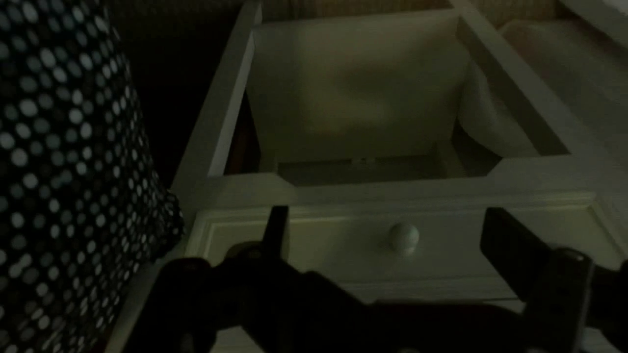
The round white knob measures 0.021 metres across.
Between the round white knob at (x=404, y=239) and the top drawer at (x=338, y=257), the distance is 0.044 metres.
